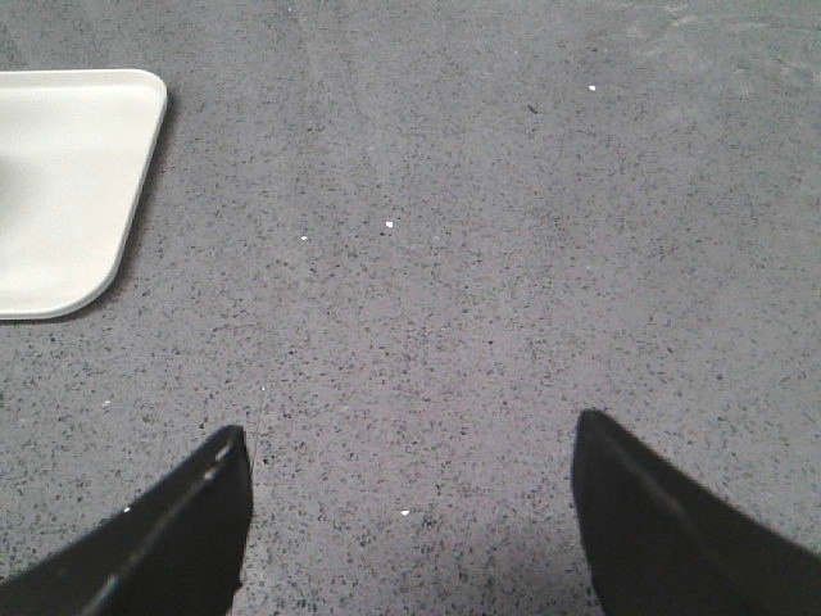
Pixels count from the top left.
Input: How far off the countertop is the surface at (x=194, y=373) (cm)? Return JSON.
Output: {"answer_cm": 0.0}
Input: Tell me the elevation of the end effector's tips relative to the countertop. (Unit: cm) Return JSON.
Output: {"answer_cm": 17.8}
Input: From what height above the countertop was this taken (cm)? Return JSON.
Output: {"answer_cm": 29.0}
